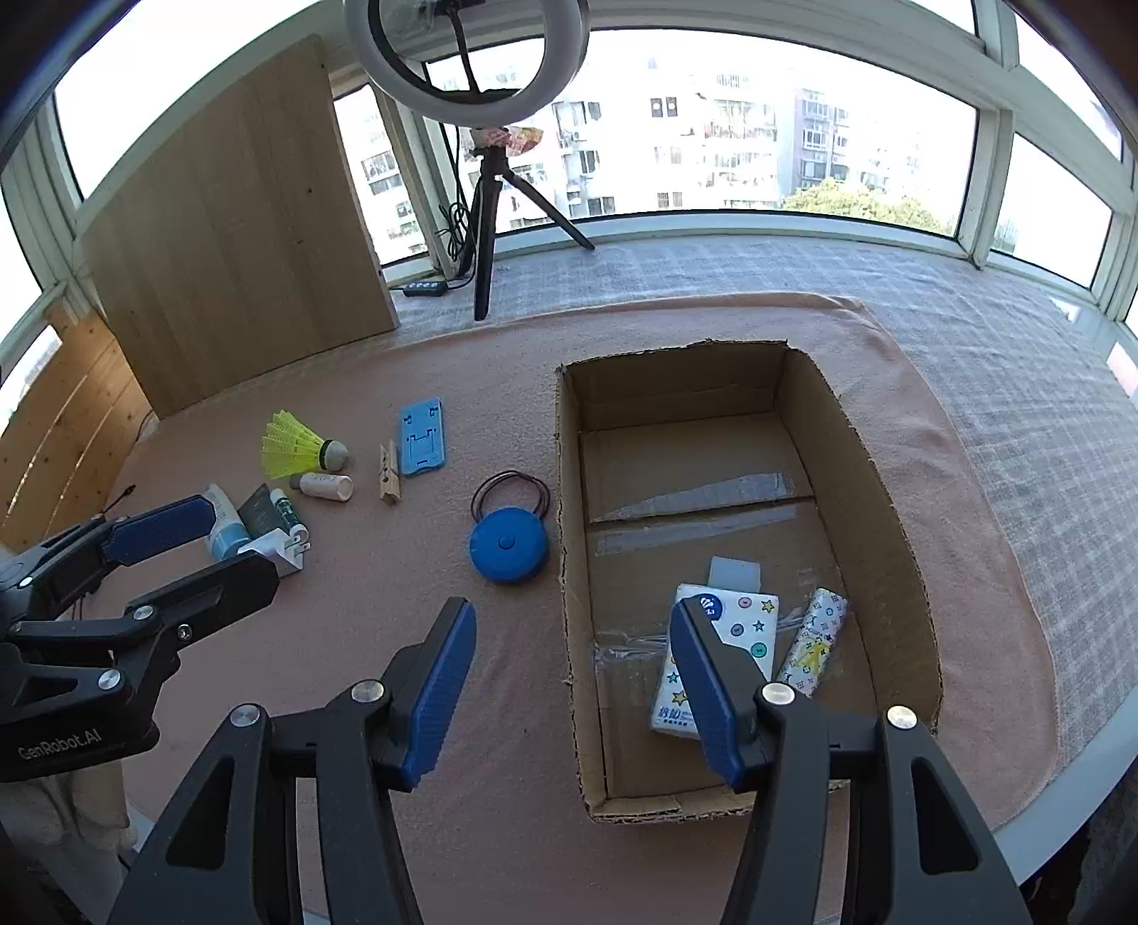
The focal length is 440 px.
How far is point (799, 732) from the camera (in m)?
0.061
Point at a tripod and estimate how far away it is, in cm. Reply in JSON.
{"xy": [496, 168], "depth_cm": 37.2}
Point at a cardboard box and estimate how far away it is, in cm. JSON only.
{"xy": [693, 454], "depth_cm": 29.5}
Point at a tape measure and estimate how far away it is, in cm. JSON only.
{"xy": [507, 538], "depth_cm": 27.1}
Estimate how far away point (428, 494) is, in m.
0.319
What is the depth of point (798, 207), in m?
0.493
